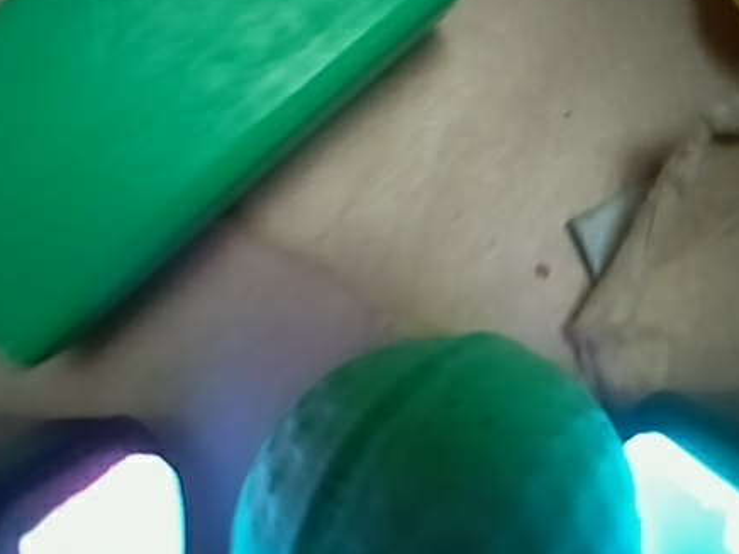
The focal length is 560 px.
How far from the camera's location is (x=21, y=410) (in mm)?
67

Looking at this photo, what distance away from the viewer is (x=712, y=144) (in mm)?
71

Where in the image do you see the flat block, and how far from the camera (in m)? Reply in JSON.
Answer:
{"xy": [151, 94], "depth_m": 0.053}

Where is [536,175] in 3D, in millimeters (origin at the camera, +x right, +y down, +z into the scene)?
(21, -13, 71)

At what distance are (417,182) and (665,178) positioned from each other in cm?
3.0

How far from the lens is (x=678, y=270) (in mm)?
72

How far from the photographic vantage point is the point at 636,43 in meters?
0.072

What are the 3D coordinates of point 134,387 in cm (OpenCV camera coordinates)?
(-2.9, 1.3, 6.8)

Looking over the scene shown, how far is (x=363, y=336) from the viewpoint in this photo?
7.0cm

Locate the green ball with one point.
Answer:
(431,507)

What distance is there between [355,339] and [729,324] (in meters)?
0.050

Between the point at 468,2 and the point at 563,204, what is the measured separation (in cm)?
2.9

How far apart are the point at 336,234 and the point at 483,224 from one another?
1.9 cm

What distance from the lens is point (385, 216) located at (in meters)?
0.070

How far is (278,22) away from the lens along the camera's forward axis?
0.177 feet

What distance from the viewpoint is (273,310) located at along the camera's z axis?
0.069m
